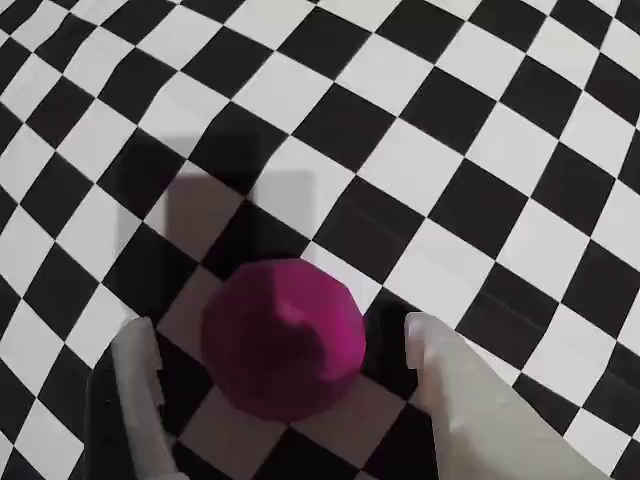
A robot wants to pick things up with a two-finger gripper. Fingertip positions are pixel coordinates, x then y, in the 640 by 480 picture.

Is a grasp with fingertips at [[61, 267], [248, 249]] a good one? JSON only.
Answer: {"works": false, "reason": "finger_hits_object"}

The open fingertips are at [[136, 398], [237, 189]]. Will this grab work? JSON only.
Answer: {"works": false, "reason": "slips"}

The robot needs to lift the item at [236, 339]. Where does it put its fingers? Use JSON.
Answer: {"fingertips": [[242, 455], [341, 232]]}

